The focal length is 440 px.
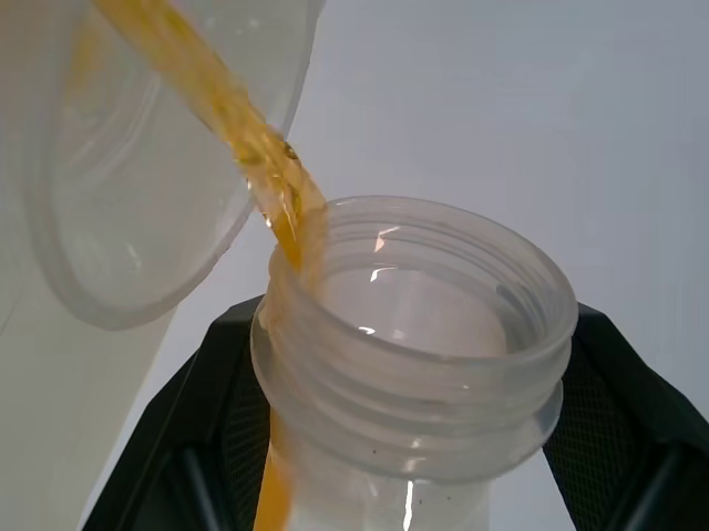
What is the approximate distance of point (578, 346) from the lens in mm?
74

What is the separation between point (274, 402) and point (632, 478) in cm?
5.4

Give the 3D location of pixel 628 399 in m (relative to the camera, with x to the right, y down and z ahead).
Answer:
(0.041, 0.020, 0.064)

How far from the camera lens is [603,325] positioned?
76 millimetres

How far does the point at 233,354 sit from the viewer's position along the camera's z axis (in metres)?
0.07

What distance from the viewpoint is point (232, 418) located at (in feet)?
0.20

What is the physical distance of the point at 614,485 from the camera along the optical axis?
6.5cm

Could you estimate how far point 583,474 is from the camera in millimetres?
71

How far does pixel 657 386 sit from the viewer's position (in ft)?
0.21

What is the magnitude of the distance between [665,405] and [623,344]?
0.47 inches

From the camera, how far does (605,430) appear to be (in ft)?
0.22

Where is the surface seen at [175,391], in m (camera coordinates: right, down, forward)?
(-0.026, 0.019, 0.066)

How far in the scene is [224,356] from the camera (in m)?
0.07

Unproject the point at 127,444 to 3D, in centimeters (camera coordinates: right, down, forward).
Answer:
(-3.1, 2.6, 6.1)
